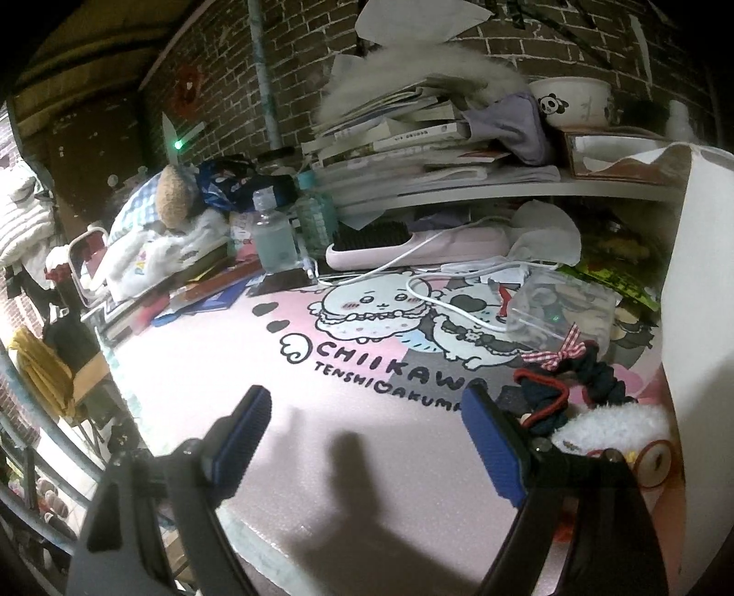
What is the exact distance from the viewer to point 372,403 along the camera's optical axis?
155 mm

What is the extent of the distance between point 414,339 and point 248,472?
0.14 m

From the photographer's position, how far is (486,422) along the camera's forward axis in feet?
0.29

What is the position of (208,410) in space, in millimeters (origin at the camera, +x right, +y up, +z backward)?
(-112, -70, -166)

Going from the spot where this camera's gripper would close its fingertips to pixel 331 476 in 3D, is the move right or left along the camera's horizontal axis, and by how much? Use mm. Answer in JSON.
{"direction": "left", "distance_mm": 19}

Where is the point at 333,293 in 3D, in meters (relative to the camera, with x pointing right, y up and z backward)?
(-0.033, 0.017, -0.271)

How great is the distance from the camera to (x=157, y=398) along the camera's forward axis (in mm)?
181

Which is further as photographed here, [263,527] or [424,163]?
[424,163]

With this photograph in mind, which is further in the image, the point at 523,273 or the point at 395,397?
the point at 523,273

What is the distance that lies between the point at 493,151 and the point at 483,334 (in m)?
0.23

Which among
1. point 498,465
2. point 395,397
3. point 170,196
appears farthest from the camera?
point 170,196

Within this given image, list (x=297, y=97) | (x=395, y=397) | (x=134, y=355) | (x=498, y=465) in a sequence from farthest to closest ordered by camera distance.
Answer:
(x=297, y=97) → (x=134, y=355) → (x=395, y=397) → (x=498, y=465)

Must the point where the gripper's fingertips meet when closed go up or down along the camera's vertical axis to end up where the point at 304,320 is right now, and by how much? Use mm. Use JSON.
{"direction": "up", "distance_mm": 28}

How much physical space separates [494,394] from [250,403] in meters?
0.12

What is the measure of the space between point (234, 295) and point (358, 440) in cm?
24.5

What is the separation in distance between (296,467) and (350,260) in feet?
0.70

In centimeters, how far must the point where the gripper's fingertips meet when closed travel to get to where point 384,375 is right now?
4.4

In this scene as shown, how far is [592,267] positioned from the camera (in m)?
0.21

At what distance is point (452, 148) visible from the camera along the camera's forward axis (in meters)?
0.28

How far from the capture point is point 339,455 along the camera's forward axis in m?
0.13

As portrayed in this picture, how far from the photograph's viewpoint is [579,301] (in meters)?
0.19

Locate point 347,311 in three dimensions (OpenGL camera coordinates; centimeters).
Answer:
(-1.7, 0.0, -24.1)

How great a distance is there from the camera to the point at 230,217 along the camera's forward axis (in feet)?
1.21

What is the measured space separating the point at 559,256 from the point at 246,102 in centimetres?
98.9

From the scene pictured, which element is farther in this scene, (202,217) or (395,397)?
(202,217)

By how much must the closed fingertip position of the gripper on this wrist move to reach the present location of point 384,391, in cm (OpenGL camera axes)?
(0.9, -1.1, -3.1)

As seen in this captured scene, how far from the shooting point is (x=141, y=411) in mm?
168
